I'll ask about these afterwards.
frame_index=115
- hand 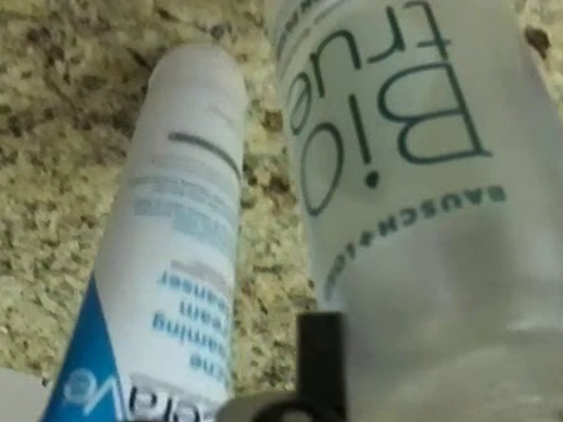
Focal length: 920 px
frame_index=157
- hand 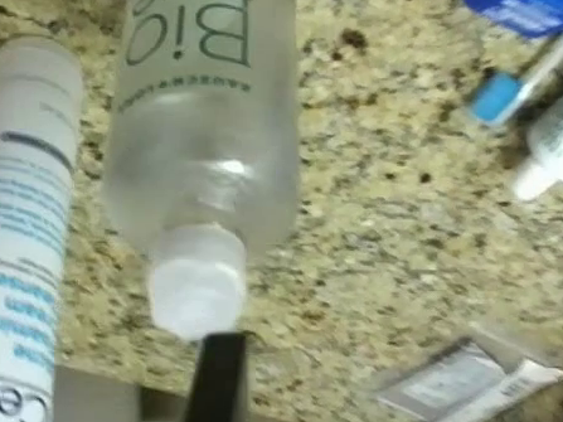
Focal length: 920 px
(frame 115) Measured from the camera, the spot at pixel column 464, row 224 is 0.158 m away.
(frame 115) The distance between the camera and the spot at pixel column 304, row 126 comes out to 0.198 m.
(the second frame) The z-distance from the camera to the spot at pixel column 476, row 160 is 0.452 m.
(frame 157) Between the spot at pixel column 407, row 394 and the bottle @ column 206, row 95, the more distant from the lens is the spot at pixel column 407, row 394.
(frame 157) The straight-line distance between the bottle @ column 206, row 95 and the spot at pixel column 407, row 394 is 0.397 m.
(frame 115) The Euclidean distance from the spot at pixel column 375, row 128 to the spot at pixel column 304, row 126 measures 0.024 m.
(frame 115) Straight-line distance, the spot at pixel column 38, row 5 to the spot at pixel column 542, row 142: 0.238 m.
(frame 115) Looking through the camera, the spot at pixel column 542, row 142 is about 0.173 m away.
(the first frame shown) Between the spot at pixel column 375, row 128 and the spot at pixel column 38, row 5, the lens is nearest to the spot at pixel column 375, row 128.
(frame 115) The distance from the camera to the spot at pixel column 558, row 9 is 0.346 m.
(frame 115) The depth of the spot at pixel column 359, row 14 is 0.200 m.
